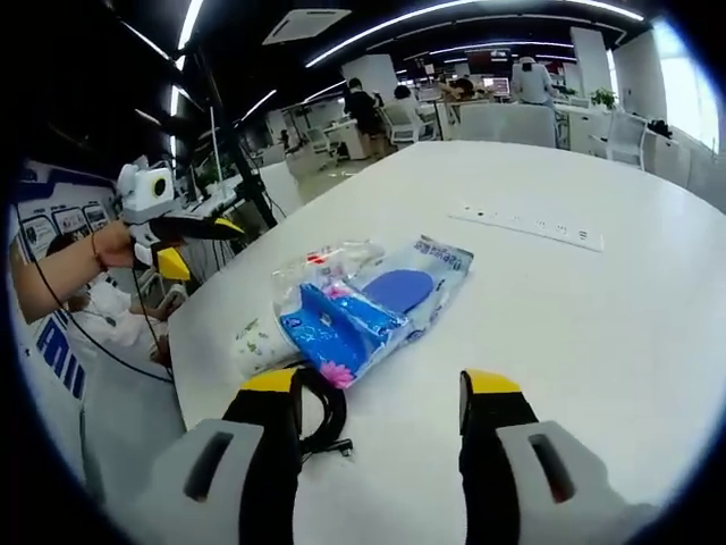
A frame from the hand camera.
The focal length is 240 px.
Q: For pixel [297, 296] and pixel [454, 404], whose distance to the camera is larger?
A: Pixel [297, 296]
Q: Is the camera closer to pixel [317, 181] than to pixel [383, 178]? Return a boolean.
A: False
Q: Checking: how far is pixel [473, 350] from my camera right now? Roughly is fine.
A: ~221 mm
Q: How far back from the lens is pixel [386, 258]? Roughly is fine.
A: ~358 mm
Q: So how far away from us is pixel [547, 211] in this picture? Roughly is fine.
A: ~358 mm
